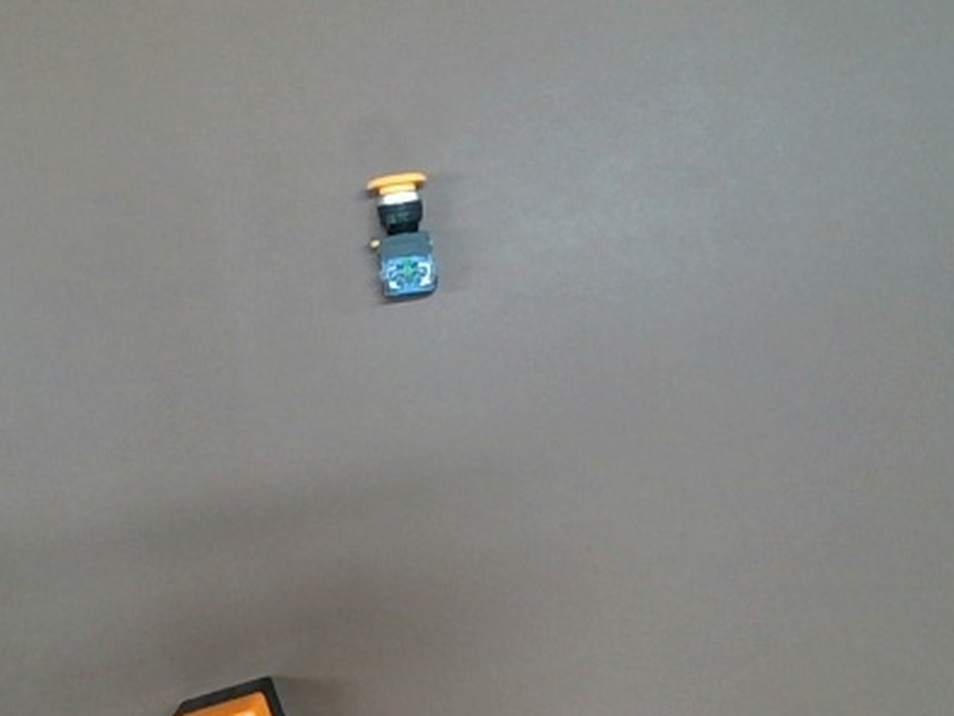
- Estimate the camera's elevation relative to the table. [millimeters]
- 632 millimeters
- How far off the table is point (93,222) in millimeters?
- 0 millimeters
